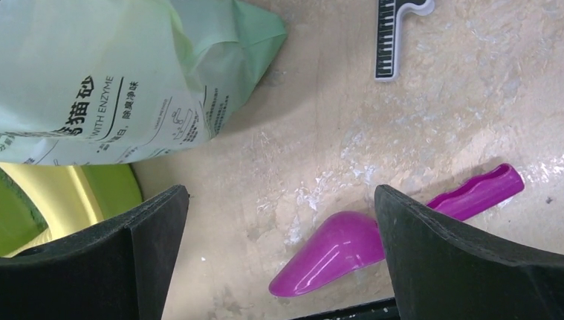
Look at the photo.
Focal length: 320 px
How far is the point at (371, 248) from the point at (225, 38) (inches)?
8.0
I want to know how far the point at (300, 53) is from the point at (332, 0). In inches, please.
2.1
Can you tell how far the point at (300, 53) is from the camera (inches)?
12.0
